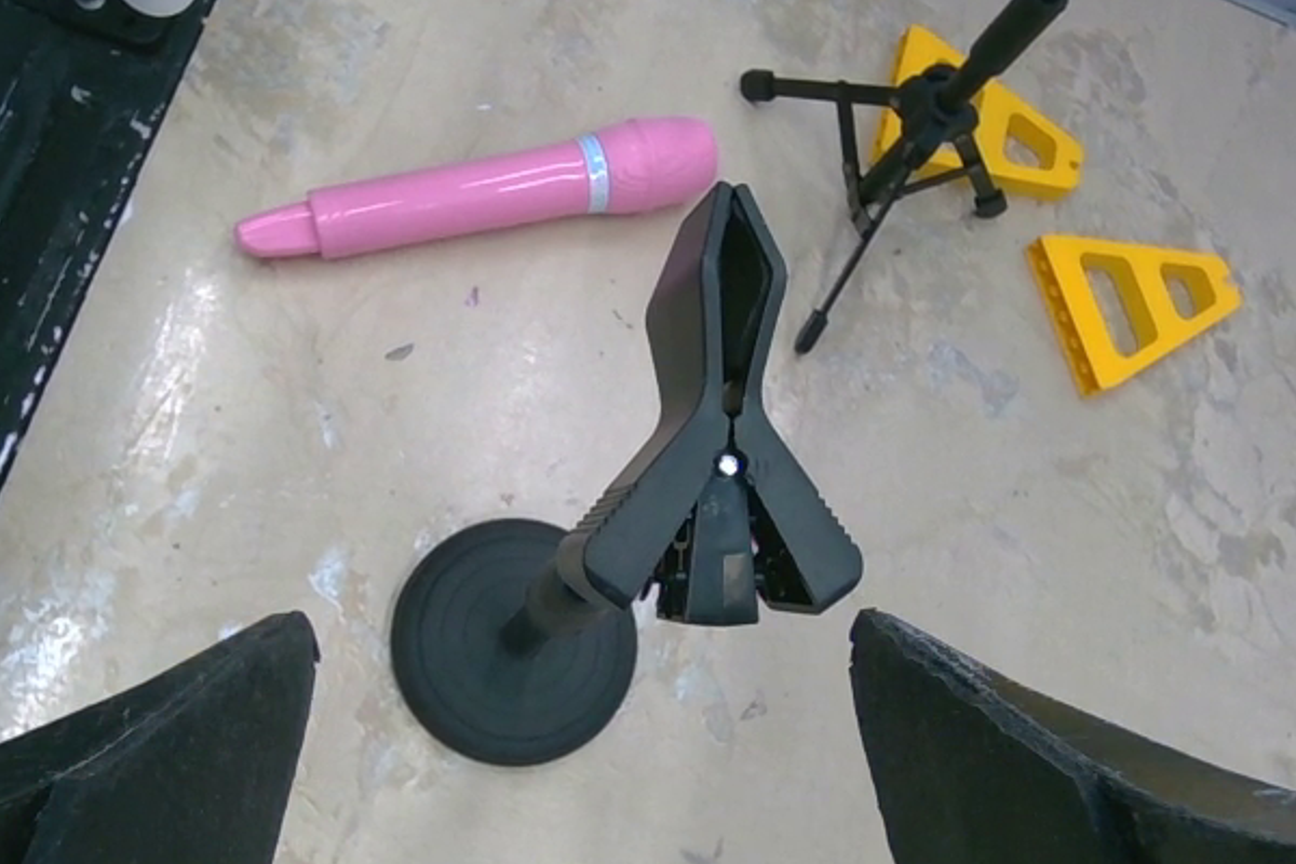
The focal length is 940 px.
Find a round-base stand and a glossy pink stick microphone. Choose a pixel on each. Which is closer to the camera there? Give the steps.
Round-base stand: at (510, 707), depth: about 40.7 cm
Glossy pink stick microphone: at (636, 167), depth: about 45.5 cm
Comparison: 40.7 < 45.5
Closer: round-base stand
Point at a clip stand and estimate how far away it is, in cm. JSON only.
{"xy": [929, 98], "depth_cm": 43.4}
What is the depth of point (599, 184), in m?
0.455
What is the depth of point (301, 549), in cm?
41.5
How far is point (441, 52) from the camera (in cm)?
49.3
